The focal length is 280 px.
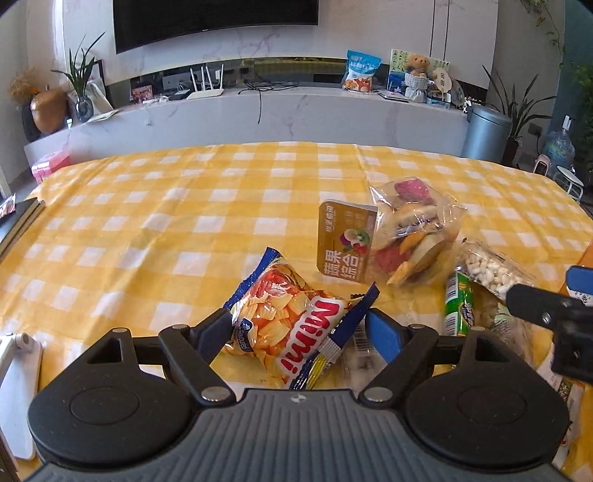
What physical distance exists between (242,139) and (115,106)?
107.6cm

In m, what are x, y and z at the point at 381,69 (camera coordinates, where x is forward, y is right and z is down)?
(1.321, 0.488, -1.041)

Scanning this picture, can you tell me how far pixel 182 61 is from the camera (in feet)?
4.216

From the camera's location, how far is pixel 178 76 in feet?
4.403

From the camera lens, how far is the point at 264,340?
13.3 centimetres

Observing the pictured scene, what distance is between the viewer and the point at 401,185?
0.682 ft

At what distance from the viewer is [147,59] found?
124.0 centimetres

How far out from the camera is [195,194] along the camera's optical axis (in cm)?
31.3

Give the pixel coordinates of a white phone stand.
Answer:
[19,371]

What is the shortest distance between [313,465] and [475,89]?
2028mm

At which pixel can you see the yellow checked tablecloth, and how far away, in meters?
[148, 208], 0.293 meters

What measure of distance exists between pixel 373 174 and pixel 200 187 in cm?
22.6

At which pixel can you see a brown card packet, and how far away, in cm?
(347, 241), 19.3 cm

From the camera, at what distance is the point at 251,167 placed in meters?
0.364

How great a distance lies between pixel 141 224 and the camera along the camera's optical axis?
0.270m

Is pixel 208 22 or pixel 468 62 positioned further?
pixel 468 62

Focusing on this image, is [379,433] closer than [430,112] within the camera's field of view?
Yes

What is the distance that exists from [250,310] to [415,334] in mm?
89

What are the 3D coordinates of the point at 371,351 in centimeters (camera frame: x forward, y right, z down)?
(15.3, 4.4, 6.2)

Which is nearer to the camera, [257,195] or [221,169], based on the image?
[257,195]

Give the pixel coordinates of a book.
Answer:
[19,219]
